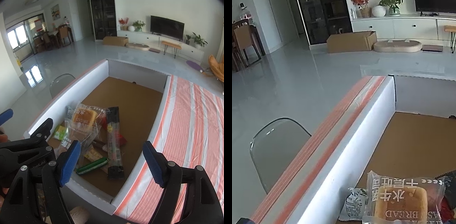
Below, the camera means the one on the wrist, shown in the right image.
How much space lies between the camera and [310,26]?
3.33m

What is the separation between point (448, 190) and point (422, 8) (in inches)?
113.96

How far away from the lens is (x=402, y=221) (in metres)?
0.24

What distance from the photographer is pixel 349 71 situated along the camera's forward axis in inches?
94.49

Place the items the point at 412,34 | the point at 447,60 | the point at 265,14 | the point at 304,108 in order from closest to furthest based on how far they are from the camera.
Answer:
the point at 304,108
the point at 447,60
the point at 412,34
the point at 265,14

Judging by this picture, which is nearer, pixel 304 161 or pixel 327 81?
pixel 304 161

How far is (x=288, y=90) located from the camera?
2.36 meters

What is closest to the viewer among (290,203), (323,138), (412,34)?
(290,203)

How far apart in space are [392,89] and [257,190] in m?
1.13

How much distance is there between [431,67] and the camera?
2095 millimetres

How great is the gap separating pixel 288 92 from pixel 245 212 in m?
1.44

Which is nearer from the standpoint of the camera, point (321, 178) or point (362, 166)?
point (321, 178)

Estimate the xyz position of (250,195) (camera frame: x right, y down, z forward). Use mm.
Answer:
(-603, 507, 1216)

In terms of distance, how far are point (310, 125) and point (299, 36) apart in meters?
3.46

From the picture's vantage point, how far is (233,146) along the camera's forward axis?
1.72 m

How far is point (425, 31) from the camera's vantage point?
2.57 meters

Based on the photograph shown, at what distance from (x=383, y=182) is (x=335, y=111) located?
0.33m

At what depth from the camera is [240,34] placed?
11.522 feet

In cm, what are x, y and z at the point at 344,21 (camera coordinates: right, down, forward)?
(-0.5, -137.0, 306.2)

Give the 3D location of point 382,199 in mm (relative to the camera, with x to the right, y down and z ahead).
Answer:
(52, 115, 269)

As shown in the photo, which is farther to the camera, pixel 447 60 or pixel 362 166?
pixel 447 60

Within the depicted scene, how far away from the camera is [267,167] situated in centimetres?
74.5

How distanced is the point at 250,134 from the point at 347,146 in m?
1.70
